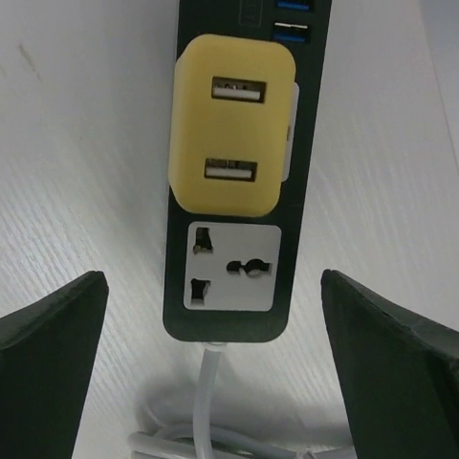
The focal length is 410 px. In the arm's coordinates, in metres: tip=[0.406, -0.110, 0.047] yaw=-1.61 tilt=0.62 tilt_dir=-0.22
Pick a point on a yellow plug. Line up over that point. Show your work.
Yellow plug: at (233, 85)
Where the gripper would land: (210, 273)
Offset right in the image: about 0.002 m
Offset up in the image: about 0.063 m
Image right, in the arm's axes = (cos(yaw), sin(yaw)) = (cos(-1.61), sin(-1.61)) = (-0.039, -0.999)
Image up, in the arm's axes = (-sin(yaw), cos(yaw)) = (0.999, -0.039)
Move = offset right * image right + offset up * image up = 0.002 * (-0.039, -0.999) + 0.063 * (0.999, -0.039) = (0.063, -0.004) m
Target = tip + move = (0.406, -0.110) + (0.063, -0.004) = (0.469, -0.114) m
Distance to move = sqrt(0.063^2 + (-0.004)^2) = 0.063 m
Lined up before the move (within 0.02 m)? 0.063 >= 0.02, so no
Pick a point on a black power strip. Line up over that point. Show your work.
Black power strip: at (287, 21)
Where the gripper would land: (210, 273)
Offset right in the image: about 0.025 m
Offset up in the image: about 0.085 m
Image right, in the arm's axes = (cos(yaw), sin(yaw)) = (cos(-1.61), sin(-1.61)) = (-0.039, -0.999)
Image up, in the arm's axes = (-sin(yaw), cos(yaw)) = (0.999, -0.039)
Move = offset right * image right + offset up * image up = 0.025 * (-0.039, -0.999) + 0.085 * (0.999, -0.039) = (0.084, -0.028) m
Target = tip + move = (0.406, -0.110) + (0.084, -0.028) = (0.490, -0.138) m
Distance to move = sqrt(0.084^2 + (-0.028)^2) = 0.089 m
Lined up before the move (within 0.02 m)? 0.089 >= 0.02, so no
